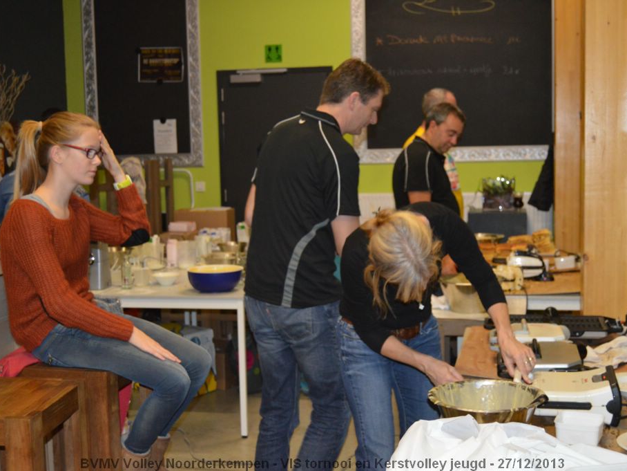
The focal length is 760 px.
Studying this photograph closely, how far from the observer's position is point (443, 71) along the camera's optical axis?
6.58 meters

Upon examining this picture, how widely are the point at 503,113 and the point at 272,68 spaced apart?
2078mm

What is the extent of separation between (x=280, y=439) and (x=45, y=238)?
107 centimetres

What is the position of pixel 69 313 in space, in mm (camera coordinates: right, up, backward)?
(-774, -247, -2431)

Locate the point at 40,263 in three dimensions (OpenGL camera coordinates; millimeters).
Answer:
(-849, -86, -2385)

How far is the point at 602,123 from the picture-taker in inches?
130

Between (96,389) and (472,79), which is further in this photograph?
(472,79)

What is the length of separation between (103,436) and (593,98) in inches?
94.7

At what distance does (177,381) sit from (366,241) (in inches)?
33.9

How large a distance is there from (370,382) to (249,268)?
640 mm

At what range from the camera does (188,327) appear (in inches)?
182

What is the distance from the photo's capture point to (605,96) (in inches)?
129

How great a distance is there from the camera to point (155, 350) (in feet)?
8.51

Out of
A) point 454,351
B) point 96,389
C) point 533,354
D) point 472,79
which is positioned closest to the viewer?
point 533,354

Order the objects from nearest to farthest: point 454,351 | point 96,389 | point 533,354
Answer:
point 533,354 < point 96,389 < point 454,351

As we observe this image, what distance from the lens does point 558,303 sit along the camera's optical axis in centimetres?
346

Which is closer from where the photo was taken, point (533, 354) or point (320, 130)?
point (533, 354)

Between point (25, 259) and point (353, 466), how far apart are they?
183 cm

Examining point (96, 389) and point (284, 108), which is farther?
point (284, 108)

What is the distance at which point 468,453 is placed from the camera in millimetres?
1407

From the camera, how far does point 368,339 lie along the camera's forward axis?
228 centimetres

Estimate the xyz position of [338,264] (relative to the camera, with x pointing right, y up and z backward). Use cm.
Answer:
(14, -17, -444)

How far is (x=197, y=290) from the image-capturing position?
12.8 feet
